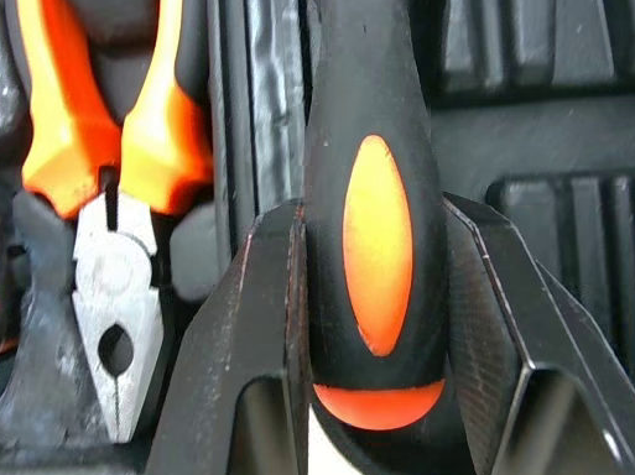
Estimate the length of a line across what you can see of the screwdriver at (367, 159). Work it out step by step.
True size ~ 2.1 cm
Edges: (306, 162), (434, 157)
Apparent size = sqrt((434 - 306)**2 + (162 - 157)**2) = 128 px
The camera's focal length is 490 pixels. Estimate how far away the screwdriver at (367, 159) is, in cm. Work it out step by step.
Depth = focal length * true size / apparent size = 490 * 2.1 / 128 = 8.0 cm
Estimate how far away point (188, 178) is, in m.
0.12
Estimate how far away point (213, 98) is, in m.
0.11
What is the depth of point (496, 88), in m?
0.11
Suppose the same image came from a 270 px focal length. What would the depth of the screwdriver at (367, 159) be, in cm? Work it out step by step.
Depth = focal length * true size / apparent size = 270 * 2.1 / 128 = 4.4 cm
